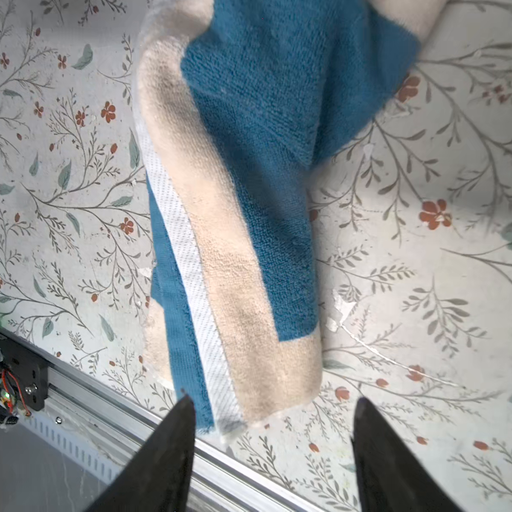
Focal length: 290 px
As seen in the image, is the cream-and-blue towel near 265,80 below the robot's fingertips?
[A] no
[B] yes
[A]
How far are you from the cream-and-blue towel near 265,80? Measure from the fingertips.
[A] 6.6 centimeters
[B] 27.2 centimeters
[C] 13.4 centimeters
[C]
